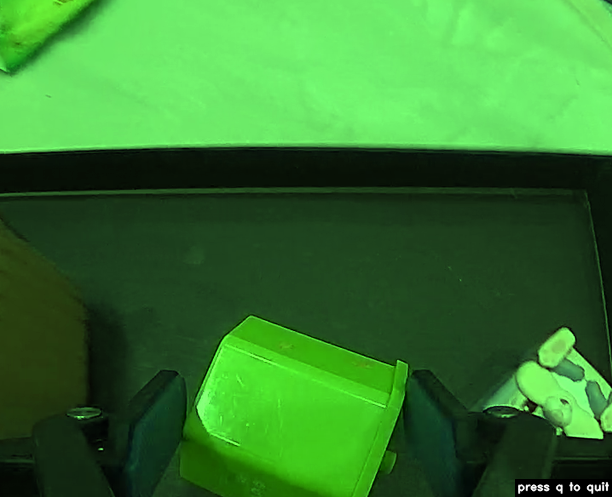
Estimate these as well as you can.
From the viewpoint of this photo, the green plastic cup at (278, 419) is 0.131 meters away.
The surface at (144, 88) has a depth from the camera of 0.326 meters.
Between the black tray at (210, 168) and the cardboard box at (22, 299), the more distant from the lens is the black tray.
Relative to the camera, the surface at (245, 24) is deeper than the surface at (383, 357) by 0.084 meters.
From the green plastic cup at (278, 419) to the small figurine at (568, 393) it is 0.133 meters.
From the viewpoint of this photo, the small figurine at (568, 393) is 0.215 meters away.
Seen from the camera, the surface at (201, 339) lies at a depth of 0.265 meters.
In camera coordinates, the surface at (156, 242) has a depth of 0.281 meters.
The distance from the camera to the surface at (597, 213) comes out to 0.276 meters.
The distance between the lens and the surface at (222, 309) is 0.269 meters.
